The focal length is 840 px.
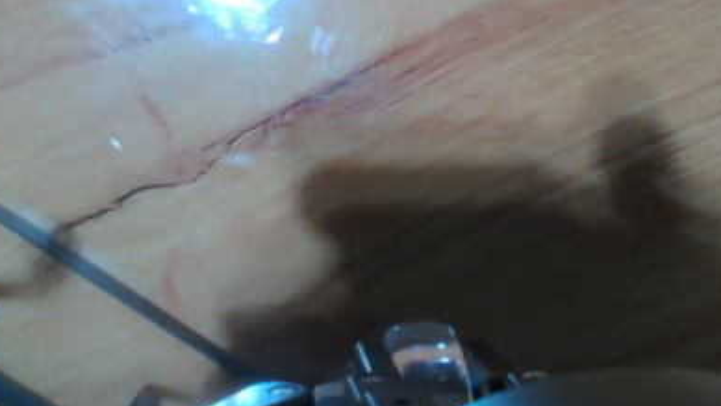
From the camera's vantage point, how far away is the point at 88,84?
1.021 feet

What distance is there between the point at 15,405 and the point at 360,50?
195 mm

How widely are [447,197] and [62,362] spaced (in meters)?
0.17

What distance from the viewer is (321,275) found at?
0.33 meters

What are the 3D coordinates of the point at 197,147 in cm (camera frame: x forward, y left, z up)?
(32.0, 6.3, 2.1)

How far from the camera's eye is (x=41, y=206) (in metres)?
0.32

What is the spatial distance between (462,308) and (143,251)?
129mm

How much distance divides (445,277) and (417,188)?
3.8 centimetres

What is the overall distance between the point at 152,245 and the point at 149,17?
0.09 m

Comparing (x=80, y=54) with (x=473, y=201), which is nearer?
(x=80, y=54)

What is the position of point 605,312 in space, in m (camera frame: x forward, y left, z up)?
(0.349, -0.097, -0.043)

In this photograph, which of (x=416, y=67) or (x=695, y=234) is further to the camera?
(x=695, y=234)

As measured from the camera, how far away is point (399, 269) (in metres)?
0.34

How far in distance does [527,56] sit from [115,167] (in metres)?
0.17

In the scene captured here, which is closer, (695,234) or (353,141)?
(353,141)

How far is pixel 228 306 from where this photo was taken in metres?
0.33

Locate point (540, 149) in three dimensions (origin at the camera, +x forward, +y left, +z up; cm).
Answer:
(33.5, -7.0, 2.1)

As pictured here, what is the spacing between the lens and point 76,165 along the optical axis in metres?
0.32

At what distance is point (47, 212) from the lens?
0.32m

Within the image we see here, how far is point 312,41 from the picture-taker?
31.8 cm

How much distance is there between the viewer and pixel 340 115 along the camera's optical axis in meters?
0.32
